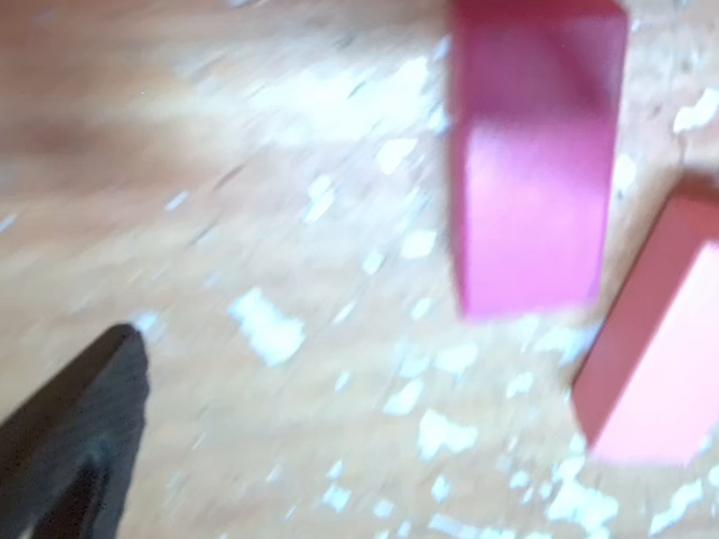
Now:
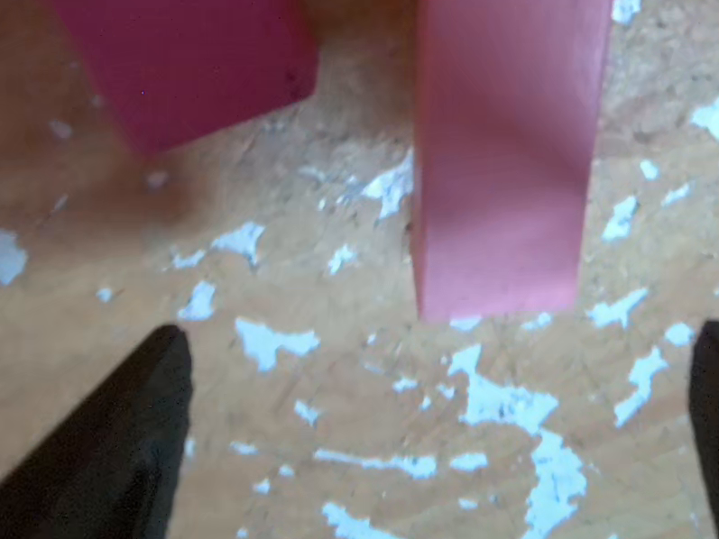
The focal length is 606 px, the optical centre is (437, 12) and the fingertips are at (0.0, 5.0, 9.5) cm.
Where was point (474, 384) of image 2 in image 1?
[566, 488]
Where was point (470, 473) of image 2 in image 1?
out of view
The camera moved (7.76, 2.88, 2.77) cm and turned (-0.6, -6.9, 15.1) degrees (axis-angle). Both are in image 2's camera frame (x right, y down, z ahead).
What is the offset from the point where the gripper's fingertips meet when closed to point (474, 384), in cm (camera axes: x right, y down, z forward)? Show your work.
Same point in image 1: (566, 488)
Lens distortion: small
With the camera's turn undone = (566, 488) rotated by (0.6, 6.9, -15.1) degrees = (768, 438)
Disparity in x = 768 − 474 = 294 px
Pixels from centre = 768 − 437 = 331 px
Depth = (focal length × move right − pixels from centre × move ahead) ÷ disparity = (606 × 7.76 − 331 × 2.77) ÷ 294 = (4702.56 − 916.87) ÷ 294 = 3785.69 ÷ 294 = 12.9 cm
Right of the camera ≈ 0.8 cm
Down from the camera ≈ 7.4 cm
From the fingertips = (right, down, depth) − fingertips = (0.8, 7.4, 12.9) − (0.0, 5.0, 9.5) = (0.8, 2.4, 3.4) cm
Would closing now pinch that exact spot? no
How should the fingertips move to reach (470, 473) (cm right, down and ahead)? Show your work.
Same point in image 1: out of view, so can't triangulate
Estimated depth ≈ 14.2 cm
Right of the camera ≈ 0.8 cm
Down from the camera ≈ 10.1 cm
From the fingertips = (right, down, depth) − fingertips = (0.8, 10.1, 14.2) − (0.0, 5.0, 9.5) = (0.8, 5.1, 4.7) cm
Would closing now pinch that exact spot? no
